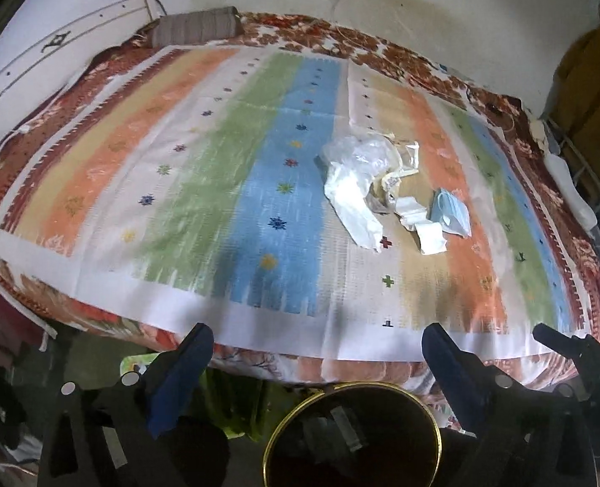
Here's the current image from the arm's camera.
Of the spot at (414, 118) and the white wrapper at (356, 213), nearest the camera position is the white wrapper at (356, 213).
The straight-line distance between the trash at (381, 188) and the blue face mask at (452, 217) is 12.4 cm.
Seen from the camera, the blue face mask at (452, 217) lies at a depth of 34.6 cm.
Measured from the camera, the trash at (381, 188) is 35.3 cm away.
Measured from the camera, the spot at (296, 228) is 32.8 cm away.
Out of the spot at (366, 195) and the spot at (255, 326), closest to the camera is the spot at (255, 326).
